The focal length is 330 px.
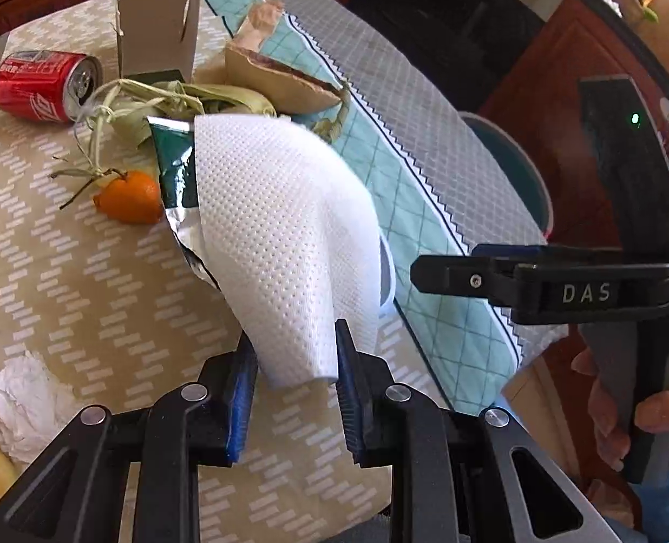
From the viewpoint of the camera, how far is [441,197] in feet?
0.892

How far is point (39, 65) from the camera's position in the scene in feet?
0.439

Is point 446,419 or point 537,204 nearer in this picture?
point 446,419

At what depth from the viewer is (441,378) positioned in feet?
0.690

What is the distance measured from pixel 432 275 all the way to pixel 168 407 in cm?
12.3

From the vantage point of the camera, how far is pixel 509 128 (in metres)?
0.658

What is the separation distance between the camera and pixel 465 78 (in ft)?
2.261

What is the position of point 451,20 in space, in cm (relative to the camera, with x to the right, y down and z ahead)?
(31.8, -61.3, 62.2)

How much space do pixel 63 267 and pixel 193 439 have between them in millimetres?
161

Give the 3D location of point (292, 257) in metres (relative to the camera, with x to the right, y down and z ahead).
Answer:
(-0.013, -0.004, 0.102)

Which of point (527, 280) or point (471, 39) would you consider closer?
point (527, 280)

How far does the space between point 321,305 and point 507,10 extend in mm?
802

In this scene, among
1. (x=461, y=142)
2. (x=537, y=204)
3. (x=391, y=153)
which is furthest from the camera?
(x=537, y=204)

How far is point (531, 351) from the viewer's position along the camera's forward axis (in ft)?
0.831

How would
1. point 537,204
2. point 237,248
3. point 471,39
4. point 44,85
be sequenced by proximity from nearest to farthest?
point 237,248
point 44,85
point 537,204
point 471,39

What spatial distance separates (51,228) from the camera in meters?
0.154

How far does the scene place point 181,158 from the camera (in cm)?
10.2

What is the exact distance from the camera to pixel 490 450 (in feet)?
0.195

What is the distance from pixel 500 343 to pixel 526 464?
20.3cm

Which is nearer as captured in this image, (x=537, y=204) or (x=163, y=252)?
(x=163, y=252)

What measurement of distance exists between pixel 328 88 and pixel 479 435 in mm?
233

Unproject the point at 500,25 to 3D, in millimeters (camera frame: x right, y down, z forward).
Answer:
(400, -536, 528)

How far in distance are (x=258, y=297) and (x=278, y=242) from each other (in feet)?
0.060
